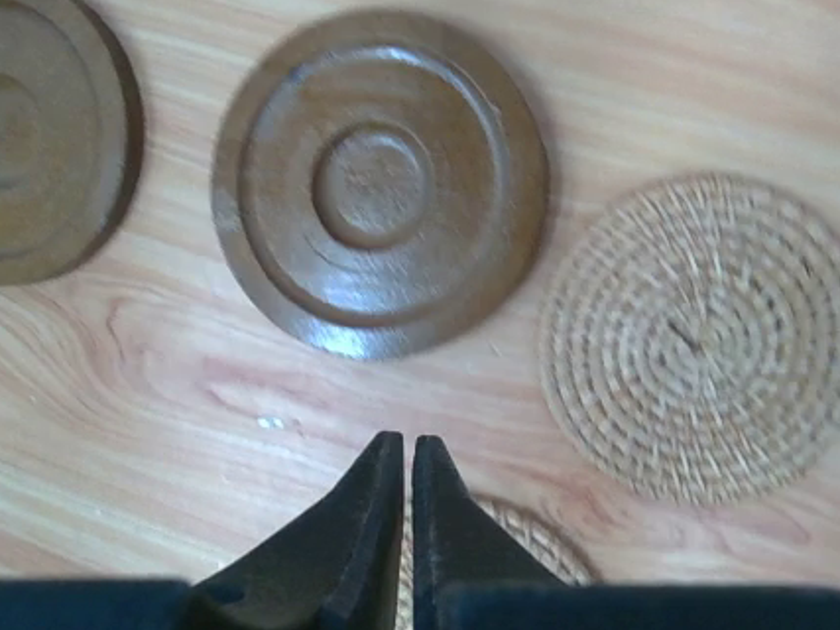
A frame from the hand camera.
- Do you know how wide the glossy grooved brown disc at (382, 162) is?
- 10.9 cm
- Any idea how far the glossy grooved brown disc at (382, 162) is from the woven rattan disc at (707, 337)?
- 11.6 cm
